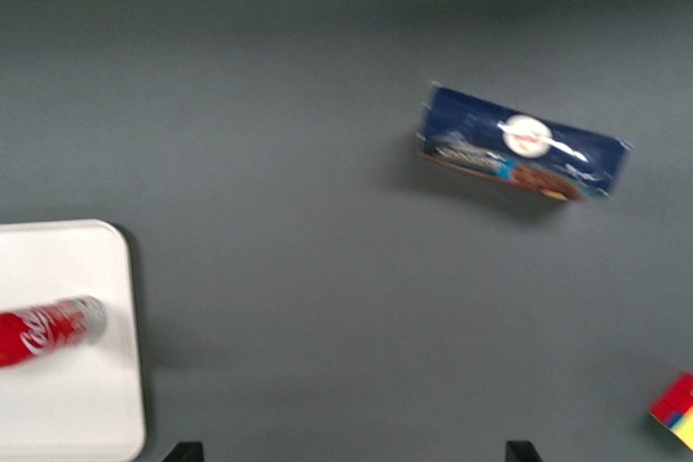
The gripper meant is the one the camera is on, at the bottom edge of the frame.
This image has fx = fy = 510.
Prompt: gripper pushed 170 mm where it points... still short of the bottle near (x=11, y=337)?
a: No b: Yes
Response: b

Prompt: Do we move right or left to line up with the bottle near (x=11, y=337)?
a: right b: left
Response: b

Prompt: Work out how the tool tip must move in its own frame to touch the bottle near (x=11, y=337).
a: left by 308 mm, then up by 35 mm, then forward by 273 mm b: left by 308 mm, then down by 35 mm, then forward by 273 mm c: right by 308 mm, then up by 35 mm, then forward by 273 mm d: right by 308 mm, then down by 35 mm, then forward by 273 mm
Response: b

